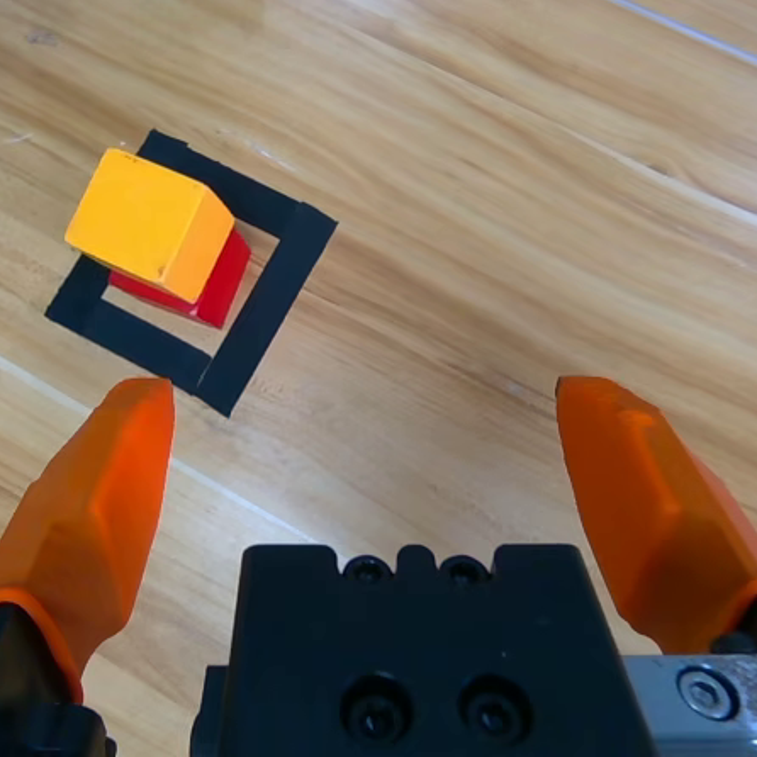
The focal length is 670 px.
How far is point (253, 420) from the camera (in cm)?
29.9
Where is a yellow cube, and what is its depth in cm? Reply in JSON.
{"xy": [148, 221], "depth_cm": 22.9}
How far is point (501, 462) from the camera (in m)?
0.289
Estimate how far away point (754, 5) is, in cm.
30.1
